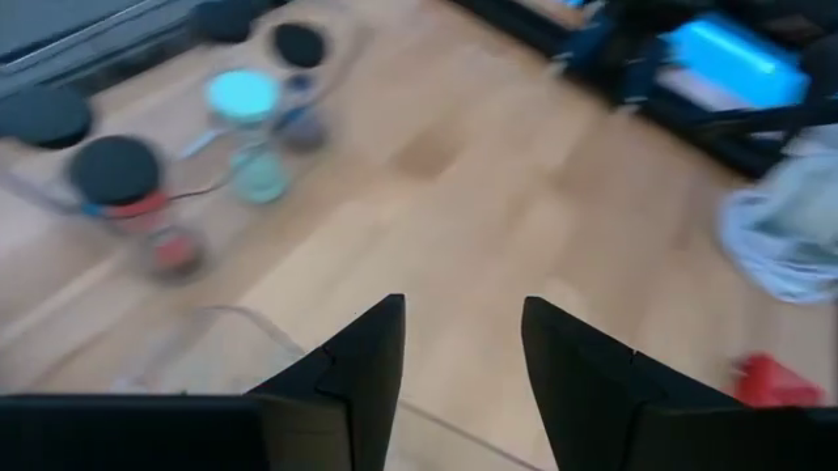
Operator: Planning a pinch grasp on the cyan disc located at (245, 96): how wide is it, in centimetres?
Robot: 4.5
Operator: What distance separates the cyan disc located at (245, 96) from the cylinders located at (121, 177), in centimetres?
Robot: 9.6
Operator: Depth check: which is nearer the camera, the cylinders located at (121, 177) or the cyan disc located at (245, 96)?
Robot: cylinders
